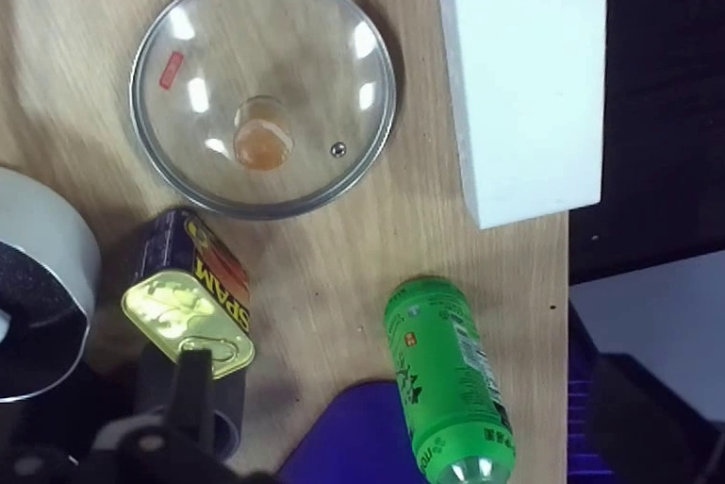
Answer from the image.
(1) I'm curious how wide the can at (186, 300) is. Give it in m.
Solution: about 0.105 meters
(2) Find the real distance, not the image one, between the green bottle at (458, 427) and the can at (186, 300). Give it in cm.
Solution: about 18.8 centimeters
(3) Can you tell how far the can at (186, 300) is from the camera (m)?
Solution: about 0.441 meters
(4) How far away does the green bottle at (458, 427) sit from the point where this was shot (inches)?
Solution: about 16.8 inches
